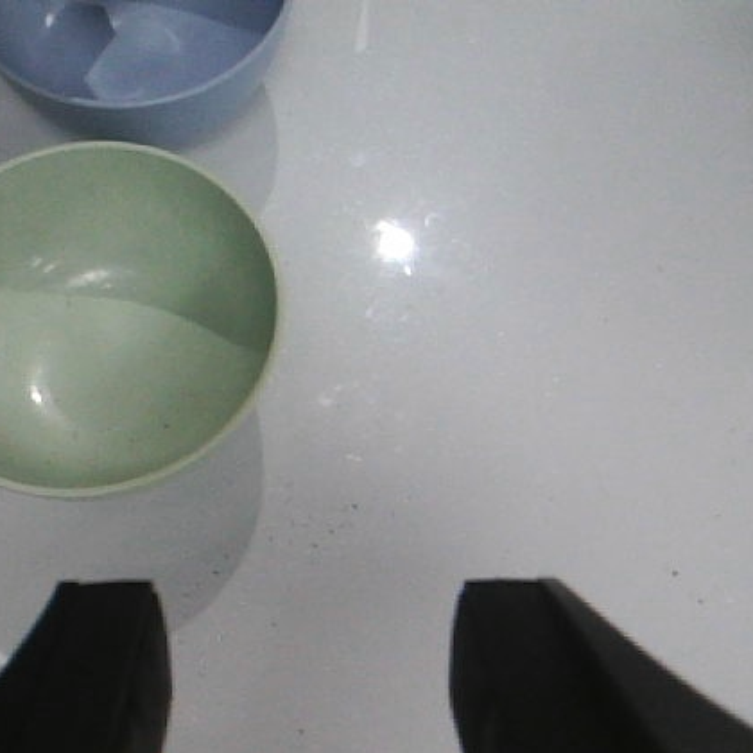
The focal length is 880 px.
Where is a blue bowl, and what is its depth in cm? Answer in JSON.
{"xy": [156, 72], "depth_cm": 41.2}
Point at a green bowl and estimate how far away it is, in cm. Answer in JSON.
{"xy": [85, 305], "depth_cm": 36.1}
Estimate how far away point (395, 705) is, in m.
0.31
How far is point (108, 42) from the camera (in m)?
0.42
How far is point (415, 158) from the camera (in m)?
0.40
